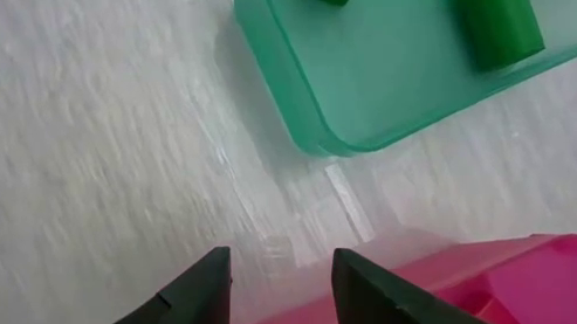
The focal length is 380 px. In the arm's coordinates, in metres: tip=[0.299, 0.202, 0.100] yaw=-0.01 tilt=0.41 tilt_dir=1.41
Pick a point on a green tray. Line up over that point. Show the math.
Green tray: at (370, 69)
Spot straight below the gripper: (256, 241)
Error right in the picture ≈ 0.070 m
Error up in the picture ≈ 0.105 m
Picture right, in the arm's axes = (cos(yaw), sin(yaw)) = (cos(-0.01), sin(-0.01)) = (1.000, -0.010)
Picture up, in the arm's axes = (-sin(yaw), cos(yaw)) = (0.010, 1.000)
Move = error right × picture right + error up × picture up = 0.070 × (1.000, -0.010) + 0.105 × (0.010, 1.000) = (0.071, 0.104) m
Goal = tip + move = (0.299, 0.202) + (0.071, 0.104) = (0.370, 0.306) m
Distance to move = √(0.071² + 0.104²) = 0.126 m
Lined up to begin with (within 0.02 m)? 0.126 ≥ 0.02, so no
